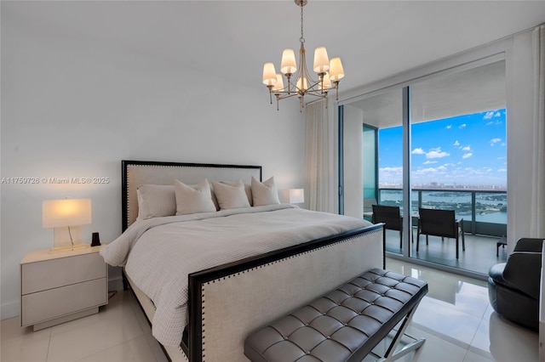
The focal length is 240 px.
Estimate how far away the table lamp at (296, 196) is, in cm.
422.3
